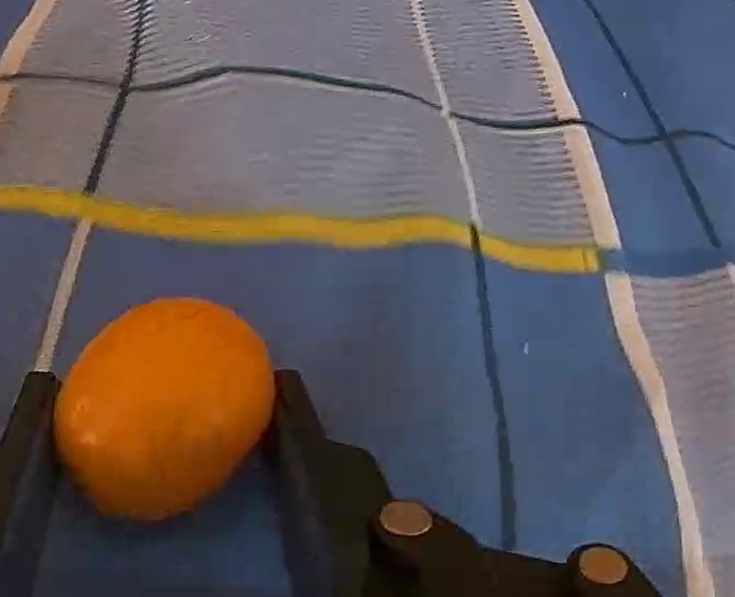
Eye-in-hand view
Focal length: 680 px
From where the picture was taken, the spot at (229, 80) is about 7.0 inches away.
As the crow flies, the spot at (240, 360) to the spot at (354, 304) is 1.8 inches.
Between the spot at (354, 304) and the spot at (240, 360), the one more in the foreground is the spot at (240, 360).
Of the spot at (309, 502) and the spot at (63, 39), the shallower in depth is the spot at (309, 502).
Relative to the camera, the spot at (604, 295) sits at a depth of 6.4 inches.
